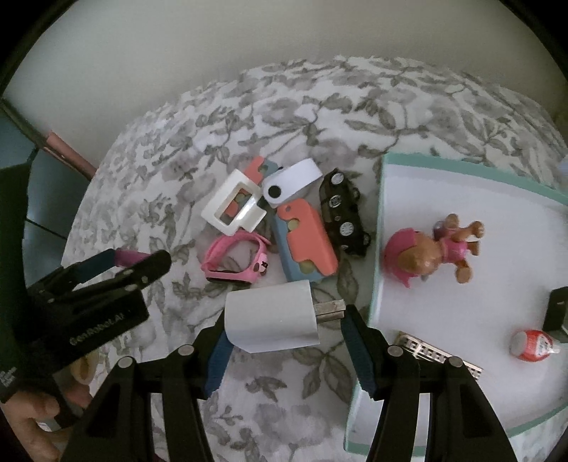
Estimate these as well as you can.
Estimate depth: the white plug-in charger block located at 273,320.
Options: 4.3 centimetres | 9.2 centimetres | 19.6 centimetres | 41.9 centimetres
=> 9.2 centimetres
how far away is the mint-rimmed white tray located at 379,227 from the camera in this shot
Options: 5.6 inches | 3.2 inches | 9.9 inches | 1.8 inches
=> 5.6 inches
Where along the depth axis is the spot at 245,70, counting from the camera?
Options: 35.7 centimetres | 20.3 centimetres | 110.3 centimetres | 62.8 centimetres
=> 35.7 centimetres
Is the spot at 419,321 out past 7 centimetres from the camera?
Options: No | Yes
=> Yes
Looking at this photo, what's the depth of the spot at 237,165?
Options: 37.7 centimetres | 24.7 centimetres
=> 24.7 centimetres
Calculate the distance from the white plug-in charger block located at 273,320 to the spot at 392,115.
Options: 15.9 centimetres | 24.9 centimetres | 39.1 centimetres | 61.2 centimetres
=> 24.9 centimetres
